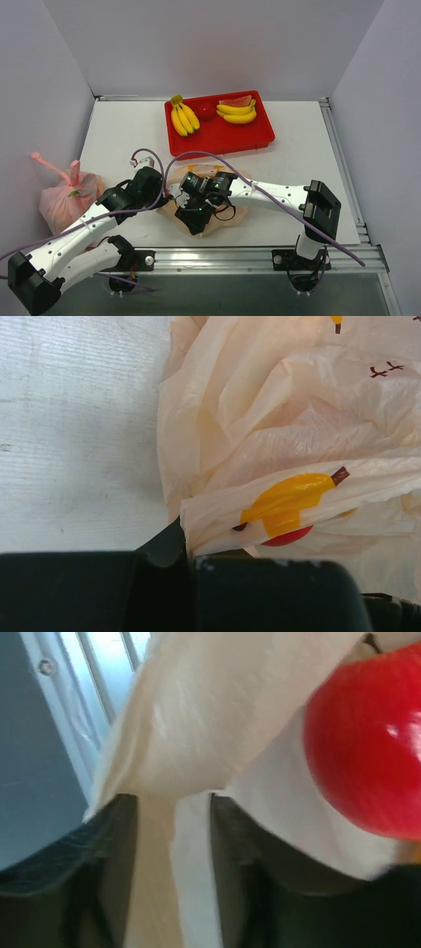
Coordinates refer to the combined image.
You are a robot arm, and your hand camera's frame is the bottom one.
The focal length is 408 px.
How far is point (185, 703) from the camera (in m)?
0.161
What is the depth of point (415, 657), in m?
0.145
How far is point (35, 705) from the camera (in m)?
0.283
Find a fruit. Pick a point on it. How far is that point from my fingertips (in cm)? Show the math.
Where the fingertips would meet: pixel (164, 792), depth ≈ 14.9 cm
Fruit: pixel (396, 748), depth ≈ 13.7 cm
Forward = object depth - fingertip depth = 13.7 - 14.9 = -1.2 cm
Right of the fingertips ≈ 7.9 cm
Down from the fingertips ≈ -1.6 cm
Total distance = √(forward² + right² + down²) = √((-1.2)² + 7.9² + (-1.6)²) = 8.1 cm
